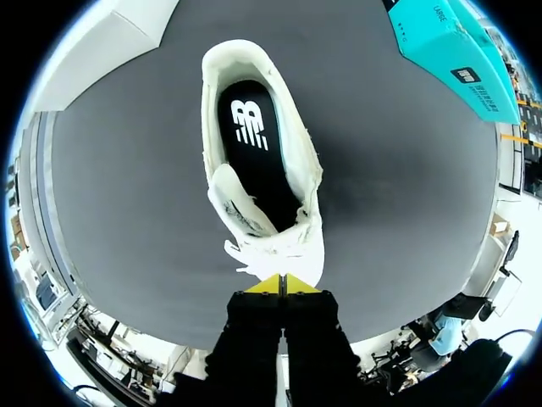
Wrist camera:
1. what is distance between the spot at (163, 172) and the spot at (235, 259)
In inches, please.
6.5 inches
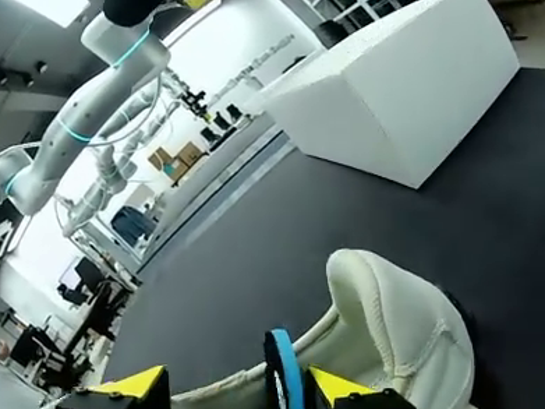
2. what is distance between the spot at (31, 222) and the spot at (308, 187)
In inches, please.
225.9 inches
